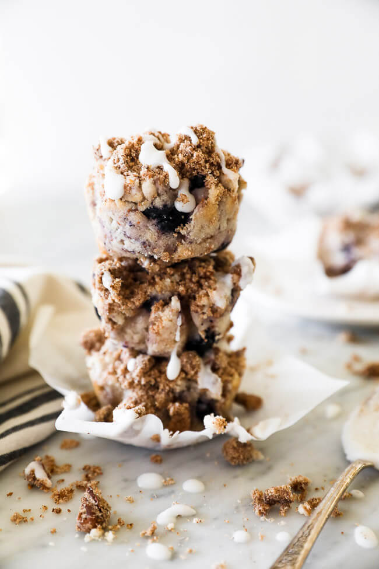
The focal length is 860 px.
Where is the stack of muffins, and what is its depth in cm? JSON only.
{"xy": [166, 276], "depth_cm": 38.1}
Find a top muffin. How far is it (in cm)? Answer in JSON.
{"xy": [164, 195], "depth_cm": 35.8}
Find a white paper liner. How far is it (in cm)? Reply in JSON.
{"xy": [267, 382], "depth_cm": 44.3}
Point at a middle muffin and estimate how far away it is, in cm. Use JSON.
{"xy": [168, 301], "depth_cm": 38.3}
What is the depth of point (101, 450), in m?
0.398
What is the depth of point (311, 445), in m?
0.404
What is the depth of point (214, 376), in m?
0.393
